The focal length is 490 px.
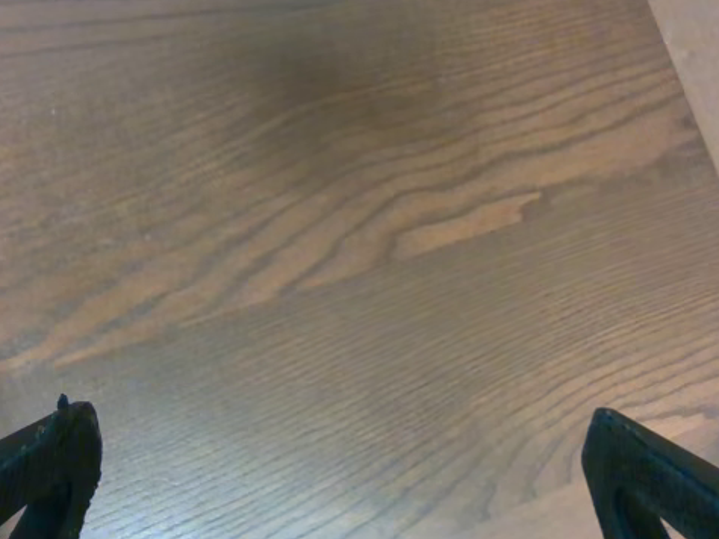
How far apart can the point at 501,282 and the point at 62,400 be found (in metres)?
0.291

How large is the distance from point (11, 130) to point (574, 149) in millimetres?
389

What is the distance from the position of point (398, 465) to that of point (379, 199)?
0.579 feet

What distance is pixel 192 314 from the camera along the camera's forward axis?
1.000 feet

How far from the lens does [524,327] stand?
1.142 ft

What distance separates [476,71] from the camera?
14.45 inches

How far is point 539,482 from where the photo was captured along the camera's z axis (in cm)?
33.6

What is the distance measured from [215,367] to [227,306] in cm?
3.8

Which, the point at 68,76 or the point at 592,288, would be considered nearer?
the point at 68,76

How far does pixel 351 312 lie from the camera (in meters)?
0.325

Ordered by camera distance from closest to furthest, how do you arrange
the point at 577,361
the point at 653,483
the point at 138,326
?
the point at 653,483 → the point at 138,326 → the point at 577,361

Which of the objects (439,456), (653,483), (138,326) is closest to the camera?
(653,483)

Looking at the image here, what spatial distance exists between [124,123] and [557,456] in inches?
14.39

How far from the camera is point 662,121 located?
1.294 feet

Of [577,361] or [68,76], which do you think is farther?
[577,361]

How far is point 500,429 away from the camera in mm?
335

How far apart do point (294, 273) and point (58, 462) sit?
24.3 cm

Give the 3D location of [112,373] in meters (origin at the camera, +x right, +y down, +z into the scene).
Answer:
(-0.150, 0.063, 0.291)

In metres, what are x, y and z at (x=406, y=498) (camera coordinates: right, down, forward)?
(0.030, 0.147, 0.316)

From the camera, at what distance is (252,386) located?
306 mm

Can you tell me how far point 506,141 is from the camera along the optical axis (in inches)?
14.35

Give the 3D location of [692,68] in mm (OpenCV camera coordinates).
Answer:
(270, -163, 404)

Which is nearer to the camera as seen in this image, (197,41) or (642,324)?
(197,41)
